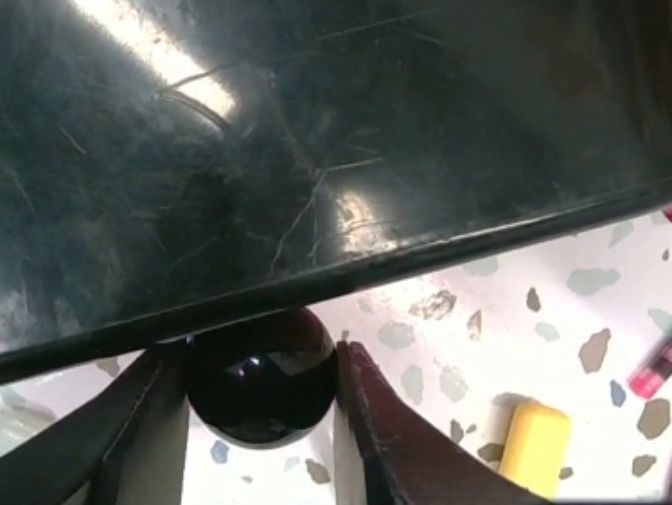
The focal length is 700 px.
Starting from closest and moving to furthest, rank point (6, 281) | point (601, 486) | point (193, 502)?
1. point (6, 281)
2. point (193, 502)
3. point (601, 486)

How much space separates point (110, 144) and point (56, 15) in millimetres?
21

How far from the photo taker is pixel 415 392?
11.77 inches

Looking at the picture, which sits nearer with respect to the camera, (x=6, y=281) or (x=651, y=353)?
(x=6, y=281)

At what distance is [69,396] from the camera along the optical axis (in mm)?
279

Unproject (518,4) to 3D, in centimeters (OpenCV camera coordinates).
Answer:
(2.9, -4.0, 11.4)

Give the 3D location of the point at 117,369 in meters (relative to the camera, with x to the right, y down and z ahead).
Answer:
(-0.089, 0.048, 0.282)

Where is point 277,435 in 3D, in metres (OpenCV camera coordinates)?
(-0.012, 0.036, 0.136)

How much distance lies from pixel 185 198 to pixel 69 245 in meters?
0.019

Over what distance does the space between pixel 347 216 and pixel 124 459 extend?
0.158ft

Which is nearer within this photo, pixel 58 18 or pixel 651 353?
pixel 58 18

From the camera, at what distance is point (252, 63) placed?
107 millimetres

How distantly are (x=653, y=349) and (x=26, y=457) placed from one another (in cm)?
29.0

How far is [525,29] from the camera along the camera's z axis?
114 millimetres

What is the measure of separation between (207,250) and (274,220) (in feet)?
0.037

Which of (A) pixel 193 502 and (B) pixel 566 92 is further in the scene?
(A) pixel 193 502

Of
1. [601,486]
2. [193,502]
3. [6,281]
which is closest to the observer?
[6,281]

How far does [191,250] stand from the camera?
0.106 metres

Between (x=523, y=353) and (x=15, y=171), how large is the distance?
0.247 m

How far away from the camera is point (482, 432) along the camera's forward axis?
0.993 ft

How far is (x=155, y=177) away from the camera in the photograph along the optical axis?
0.105 meters

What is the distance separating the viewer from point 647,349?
12.34 inches

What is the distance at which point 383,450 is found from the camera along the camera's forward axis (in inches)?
3.55
